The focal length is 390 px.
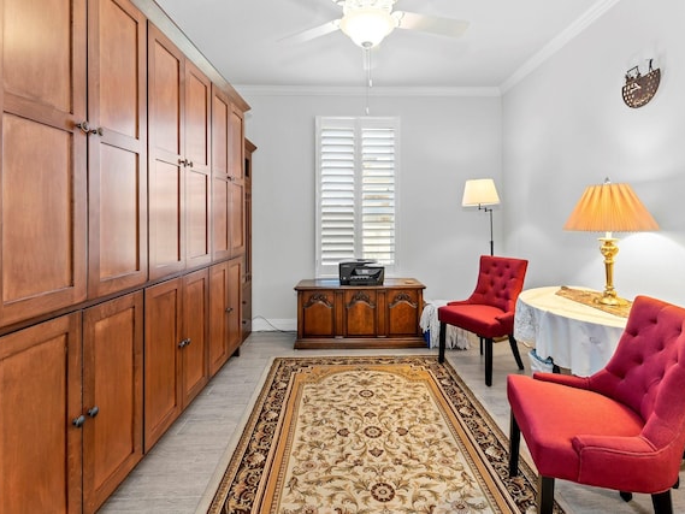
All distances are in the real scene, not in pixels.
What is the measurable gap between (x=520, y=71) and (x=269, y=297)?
141 inches

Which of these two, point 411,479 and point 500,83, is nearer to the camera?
point 411,479

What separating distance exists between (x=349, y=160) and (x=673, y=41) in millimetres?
2891

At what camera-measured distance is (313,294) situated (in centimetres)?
394

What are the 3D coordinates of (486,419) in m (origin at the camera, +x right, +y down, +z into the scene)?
(0.90, 1.01, 2.44)

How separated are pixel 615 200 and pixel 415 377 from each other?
73.1 inches

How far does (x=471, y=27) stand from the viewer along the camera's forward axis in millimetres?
3081

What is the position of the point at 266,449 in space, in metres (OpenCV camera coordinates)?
(-0.41, 1.04, 2.14)

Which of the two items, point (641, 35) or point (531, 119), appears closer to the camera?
point (641, 35)

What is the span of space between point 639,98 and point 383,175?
2488 millimetres

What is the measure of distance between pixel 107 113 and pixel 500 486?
236 centimetres

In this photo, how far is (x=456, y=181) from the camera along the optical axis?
179 inches

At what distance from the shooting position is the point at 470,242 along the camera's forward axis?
15.0 ft

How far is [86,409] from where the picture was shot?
1.50 m

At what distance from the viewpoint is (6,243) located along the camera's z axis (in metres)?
1.13

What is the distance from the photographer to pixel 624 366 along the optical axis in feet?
5.55

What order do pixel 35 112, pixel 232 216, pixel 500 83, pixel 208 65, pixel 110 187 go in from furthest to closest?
pixel 500 83, pixel 232 216, pixel 208 65, pixel 110 187, pixel 35 112

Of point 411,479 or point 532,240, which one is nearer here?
point 411,479

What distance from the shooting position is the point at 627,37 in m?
2.50

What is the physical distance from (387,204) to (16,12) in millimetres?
3637

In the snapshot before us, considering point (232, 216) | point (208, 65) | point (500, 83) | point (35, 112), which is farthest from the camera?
point (500, 83)

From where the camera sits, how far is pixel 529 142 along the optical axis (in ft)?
12.7

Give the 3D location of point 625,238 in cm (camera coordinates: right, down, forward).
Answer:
(185, -12, 254)
